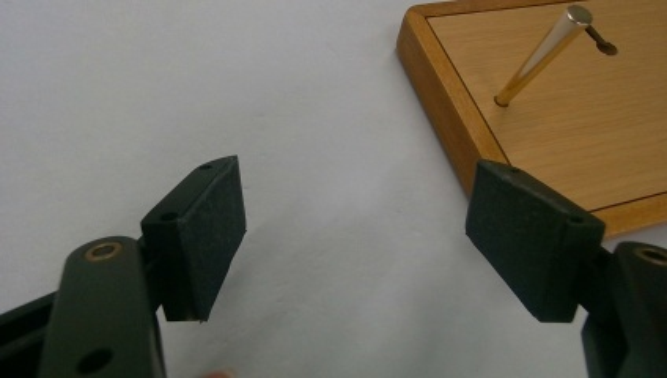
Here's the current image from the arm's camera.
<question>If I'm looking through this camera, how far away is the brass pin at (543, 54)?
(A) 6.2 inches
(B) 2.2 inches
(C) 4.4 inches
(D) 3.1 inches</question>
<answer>C</answer>
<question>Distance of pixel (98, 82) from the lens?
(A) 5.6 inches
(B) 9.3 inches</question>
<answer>A</answer>
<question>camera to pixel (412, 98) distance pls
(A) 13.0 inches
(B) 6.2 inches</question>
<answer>B</answer>
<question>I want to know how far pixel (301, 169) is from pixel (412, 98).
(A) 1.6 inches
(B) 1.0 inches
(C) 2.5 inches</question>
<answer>C</answer>
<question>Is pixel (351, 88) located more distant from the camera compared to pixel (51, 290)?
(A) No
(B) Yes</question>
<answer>B</answer>
